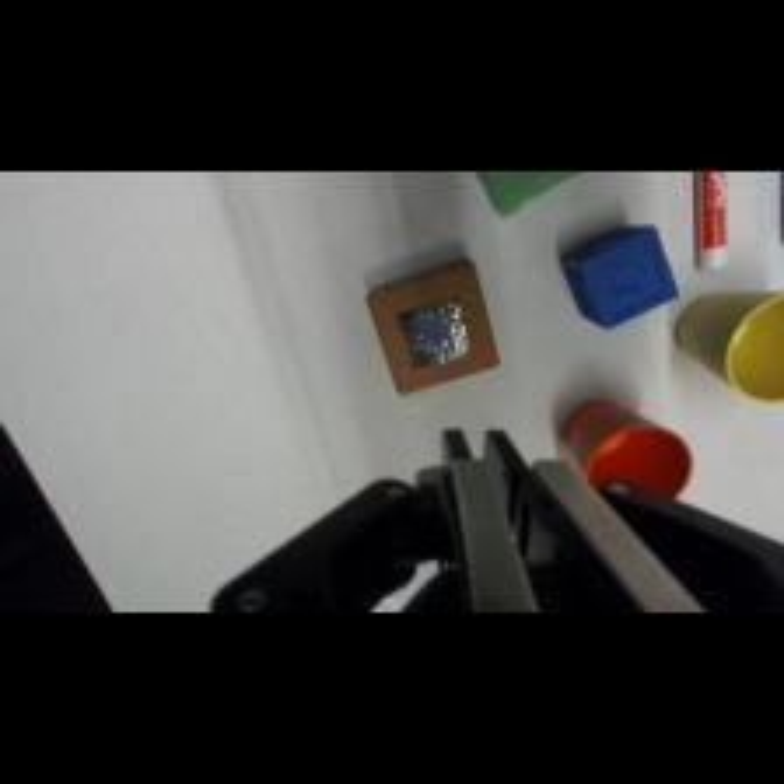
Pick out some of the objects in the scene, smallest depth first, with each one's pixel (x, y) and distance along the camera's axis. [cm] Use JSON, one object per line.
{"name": "blue block", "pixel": [624, 274], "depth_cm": 31.6}
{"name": "orange cup", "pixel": [607, 442], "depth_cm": 32.8}
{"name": "red marker", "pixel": [719, 194], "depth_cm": 32.9}
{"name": "brown square block", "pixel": [432, 327], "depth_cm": 34.5}
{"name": "yellow cup", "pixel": [740, 337], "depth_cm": 37.1}

